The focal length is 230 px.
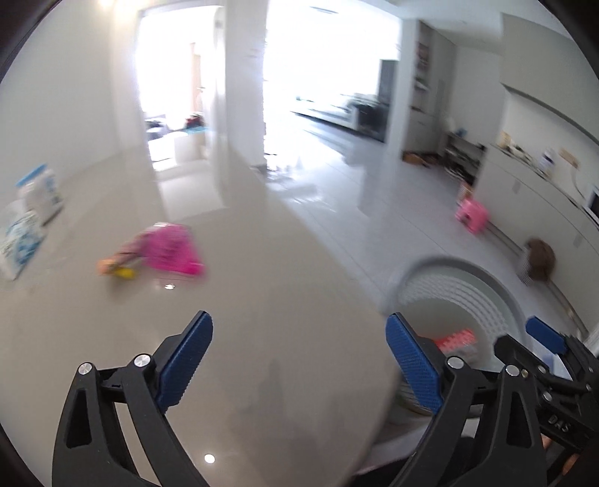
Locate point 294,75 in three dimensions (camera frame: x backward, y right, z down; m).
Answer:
(-4.842, -0.132, -4.694)

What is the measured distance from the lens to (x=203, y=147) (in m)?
0.657

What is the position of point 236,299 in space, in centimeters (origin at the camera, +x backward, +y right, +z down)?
(-22.6, -6.5, 5.0)

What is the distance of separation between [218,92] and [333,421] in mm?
2520

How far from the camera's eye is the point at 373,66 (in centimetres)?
321.4

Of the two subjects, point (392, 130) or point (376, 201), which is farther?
point (392, 130)

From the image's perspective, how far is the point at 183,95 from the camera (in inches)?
152.78

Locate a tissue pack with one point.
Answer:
(18, 244)

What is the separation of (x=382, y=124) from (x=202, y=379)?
4569mm

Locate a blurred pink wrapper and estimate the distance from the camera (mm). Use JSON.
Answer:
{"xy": [168, 251], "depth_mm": 234}

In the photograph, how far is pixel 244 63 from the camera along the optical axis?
5.076 feet

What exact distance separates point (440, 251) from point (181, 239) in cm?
171.6

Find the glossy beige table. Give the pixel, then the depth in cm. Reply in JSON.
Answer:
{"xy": [261, 299], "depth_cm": 22.9}

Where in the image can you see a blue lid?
(32,175)

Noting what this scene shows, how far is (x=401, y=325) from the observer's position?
0.095 m

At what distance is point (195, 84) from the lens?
3847mm

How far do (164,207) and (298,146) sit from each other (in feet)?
10.700

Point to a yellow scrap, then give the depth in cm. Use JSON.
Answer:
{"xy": [124, 271], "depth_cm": 22.9}

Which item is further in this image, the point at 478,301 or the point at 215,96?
the point at 215,96

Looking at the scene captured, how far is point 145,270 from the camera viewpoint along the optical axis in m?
0.244

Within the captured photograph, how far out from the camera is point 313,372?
0.174 meters
